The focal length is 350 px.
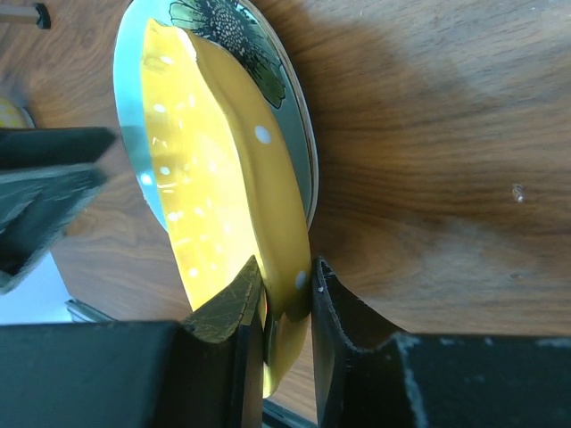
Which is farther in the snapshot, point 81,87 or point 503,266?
point 81,87

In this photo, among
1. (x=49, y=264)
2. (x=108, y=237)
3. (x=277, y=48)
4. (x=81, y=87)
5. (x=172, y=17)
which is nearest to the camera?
(x=277, y=48)

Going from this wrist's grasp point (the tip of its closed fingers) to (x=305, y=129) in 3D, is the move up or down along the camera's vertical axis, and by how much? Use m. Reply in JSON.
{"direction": "up", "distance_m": 0.062}

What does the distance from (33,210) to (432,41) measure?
0.715 ft

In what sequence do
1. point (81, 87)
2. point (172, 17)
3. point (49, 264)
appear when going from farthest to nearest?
point (49, 264) → point (81, 87) → point (172, 17)

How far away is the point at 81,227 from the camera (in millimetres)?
524

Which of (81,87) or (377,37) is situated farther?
(81,87)

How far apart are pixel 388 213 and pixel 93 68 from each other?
312 mm

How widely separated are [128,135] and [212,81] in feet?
0.624

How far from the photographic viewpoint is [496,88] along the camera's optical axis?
5.27 inches

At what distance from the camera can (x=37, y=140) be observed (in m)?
0.249

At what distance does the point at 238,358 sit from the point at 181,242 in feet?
0.648

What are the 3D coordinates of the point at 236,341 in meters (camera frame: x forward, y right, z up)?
(0.075, -0.012, -0.026)

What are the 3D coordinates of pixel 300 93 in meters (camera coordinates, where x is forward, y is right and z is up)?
(0.171, 0.004, 0.062)

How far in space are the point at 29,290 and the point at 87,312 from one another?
0.139m

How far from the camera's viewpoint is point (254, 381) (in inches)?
4.04

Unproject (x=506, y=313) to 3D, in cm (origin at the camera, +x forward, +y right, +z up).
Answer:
(16.2, 10.0, -4.4)

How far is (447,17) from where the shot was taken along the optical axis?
0.136 meters

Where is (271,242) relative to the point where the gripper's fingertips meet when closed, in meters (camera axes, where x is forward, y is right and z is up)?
(-0.035, -0.005, 0.011)

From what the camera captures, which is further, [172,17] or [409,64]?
[172,17]

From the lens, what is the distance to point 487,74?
13.4cm

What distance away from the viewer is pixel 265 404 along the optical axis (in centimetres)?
34.7

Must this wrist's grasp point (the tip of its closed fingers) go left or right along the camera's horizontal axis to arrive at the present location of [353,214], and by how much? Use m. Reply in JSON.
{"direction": "right", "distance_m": 0.036}

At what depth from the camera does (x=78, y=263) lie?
0.608 m

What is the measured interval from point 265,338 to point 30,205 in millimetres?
161

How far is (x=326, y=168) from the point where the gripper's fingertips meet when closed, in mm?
71

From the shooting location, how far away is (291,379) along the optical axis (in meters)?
0.301
